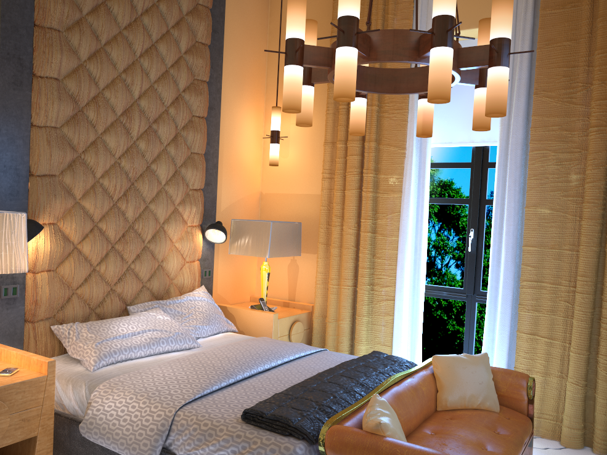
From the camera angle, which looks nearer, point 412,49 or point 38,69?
point 412,49

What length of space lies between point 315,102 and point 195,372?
2.89m

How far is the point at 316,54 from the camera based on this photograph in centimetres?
248

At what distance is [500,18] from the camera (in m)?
2.30

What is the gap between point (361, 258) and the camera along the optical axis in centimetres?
451

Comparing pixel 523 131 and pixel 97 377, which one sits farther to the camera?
pixel 523 131

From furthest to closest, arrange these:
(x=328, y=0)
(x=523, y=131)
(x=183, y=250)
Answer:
(x=328, y=0) > (x=183, y=250) > (x=523, y=131)

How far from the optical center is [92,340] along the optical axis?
327 cm

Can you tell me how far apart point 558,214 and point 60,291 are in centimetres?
335

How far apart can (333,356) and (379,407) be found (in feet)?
4.16

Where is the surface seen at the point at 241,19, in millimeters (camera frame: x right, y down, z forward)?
(-557, -1863, 4923)

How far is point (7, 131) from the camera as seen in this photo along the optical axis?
3.11 meters

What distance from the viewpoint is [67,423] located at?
2.91 m

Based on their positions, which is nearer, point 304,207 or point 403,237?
point 403,237

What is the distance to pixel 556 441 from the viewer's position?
3772mm

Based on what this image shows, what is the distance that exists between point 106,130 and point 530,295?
3.16m

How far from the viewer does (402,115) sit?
4395mm

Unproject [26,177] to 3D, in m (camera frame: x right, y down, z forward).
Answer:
(-1.63, -0.29, 3.22)

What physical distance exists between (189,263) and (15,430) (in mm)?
2012

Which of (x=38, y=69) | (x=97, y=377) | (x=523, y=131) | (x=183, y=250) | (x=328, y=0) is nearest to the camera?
(x=97, y=377)

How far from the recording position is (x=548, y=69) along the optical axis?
12.6 feet

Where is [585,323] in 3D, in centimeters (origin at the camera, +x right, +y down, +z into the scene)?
(188, 64, 363)

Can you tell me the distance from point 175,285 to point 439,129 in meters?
2.53
